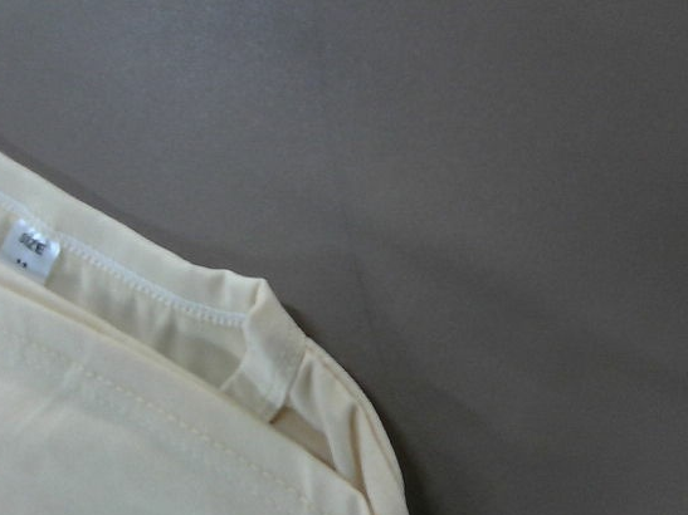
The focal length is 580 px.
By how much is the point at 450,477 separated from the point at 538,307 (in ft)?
0.175

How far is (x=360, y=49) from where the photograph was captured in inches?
6.89

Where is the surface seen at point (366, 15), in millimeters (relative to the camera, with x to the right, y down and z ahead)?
(7, -72, 175)

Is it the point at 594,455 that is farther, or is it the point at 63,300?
the point at 63,300

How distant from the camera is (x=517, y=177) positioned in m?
0.165

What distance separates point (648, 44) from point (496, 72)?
0.041 m

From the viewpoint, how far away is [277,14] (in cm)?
18.0

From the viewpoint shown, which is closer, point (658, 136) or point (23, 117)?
point (658, 136)

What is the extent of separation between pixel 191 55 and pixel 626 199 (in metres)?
0.135

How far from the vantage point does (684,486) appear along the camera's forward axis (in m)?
0.151

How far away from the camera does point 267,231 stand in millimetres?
175

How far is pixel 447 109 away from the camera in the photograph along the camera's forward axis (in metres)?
0.170

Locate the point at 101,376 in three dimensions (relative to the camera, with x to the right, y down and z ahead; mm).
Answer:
(-74, 36, 175)

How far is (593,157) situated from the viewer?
16.2cm

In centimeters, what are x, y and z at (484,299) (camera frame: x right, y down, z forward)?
(3.9, 1.2, 16.3)

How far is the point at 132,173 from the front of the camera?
183 mm

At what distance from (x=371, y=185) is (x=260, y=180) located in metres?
0.034

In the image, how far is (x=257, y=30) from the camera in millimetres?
181

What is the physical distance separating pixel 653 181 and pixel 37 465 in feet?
0.652

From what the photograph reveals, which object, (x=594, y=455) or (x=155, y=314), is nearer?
(x=594, y=455)
